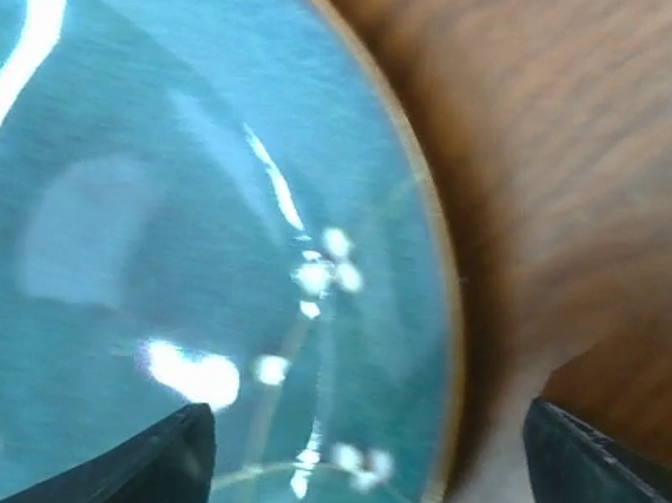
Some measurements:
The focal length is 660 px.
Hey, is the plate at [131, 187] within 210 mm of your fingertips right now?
Yes
